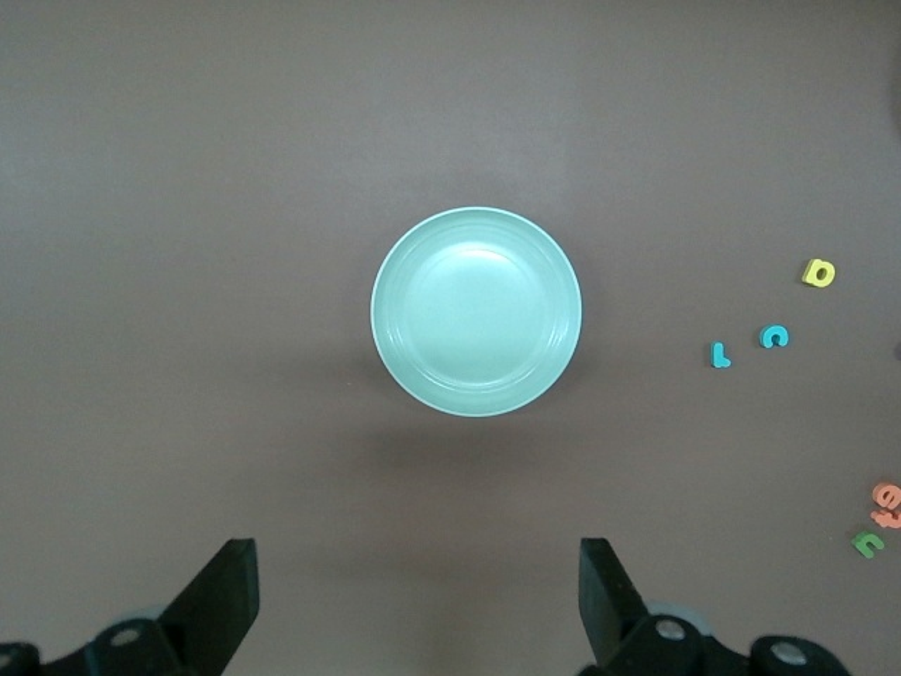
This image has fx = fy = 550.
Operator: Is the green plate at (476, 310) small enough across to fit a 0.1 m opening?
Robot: No.
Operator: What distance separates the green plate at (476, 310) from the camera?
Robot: ~531 mm.
